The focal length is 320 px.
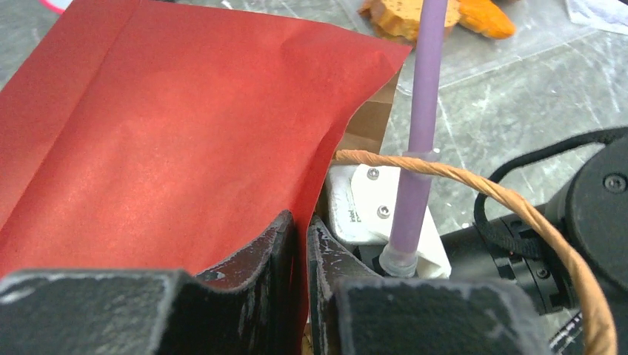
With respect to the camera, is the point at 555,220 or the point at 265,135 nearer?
the point at 555,220

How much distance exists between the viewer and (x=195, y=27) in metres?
0.245

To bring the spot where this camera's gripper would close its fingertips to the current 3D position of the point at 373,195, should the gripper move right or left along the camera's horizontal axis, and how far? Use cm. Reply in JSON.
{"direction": "right", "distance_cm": 3.2}

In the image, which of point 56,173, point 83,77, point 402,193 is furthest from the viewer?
point 83,77

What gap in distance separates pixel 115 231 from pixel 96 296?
173 mm

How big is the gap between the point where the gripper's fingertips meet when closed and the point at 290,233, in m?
0.029

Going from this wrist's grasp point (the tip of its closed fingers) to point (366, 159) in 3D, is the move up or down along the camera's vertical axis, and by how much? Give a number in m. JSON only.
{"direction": "up", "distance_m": 0.026}

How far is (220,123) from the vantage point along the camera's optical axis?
0.204m

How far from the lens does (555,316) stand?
326 mm

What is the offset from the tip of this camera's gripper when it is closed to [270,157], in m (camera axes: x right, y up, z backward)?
(-0.018, 0.030, -0.033)

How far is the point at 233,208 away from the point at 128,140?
3.66 inches

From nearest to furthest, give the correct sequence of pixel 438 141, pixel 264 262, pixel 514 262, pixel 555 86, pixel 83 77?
pixel 264 262 → pixel 514 262 → pixel 83 77 → pixel 438 141 → pixel 555 86

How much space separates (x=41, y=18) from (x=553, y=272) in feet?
1.803

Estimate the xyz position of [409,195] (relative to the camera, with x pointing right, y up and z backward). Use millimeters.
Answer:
(34, -6, -113)

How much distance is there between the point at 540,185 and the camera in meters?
0.385

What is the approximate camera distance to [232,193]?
17.9cm

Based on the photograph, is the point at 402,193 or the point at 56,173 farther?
the point at 56,173

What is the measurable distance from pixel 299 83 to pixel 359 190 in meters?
0.097

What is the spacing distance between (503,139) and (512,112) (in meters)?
0.048

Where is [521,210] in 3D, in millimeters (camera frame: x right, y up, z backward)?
(78, -12, -119)

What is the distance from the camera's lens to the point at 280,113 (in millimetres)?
197

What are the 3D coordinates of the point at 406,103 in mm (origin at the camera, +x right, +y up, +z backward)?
(119, 96, -405)

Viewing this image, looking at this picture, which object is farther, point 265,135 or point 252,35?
point 252,35

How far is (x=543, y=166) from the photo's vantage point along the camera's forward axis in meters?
0.398

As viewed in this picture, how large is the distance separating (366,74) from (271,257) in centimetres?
14.1

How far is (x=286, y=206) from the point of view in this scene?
0.524 ft

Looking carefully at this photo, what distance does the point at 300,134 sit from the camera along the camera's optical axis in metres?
0.183
